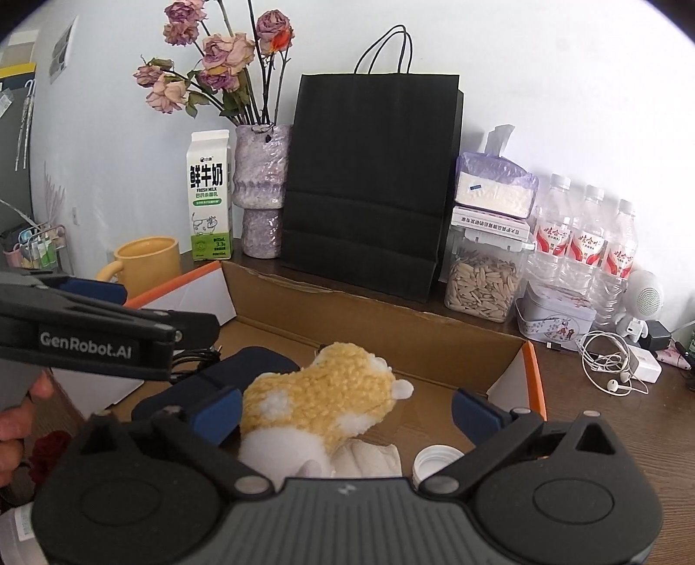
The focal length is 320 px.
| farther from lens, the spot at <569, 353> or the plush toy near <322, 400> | spot at <569, 353> |
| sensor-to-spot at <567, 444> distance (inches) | 2.5 |
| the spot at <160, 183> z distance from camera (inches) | 29.2 |
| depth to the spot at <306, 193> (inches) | 18.6 |
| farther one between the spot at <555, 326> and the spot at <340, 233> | spot at <340, 233> |
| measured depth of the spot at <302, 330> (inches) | 13.0 |
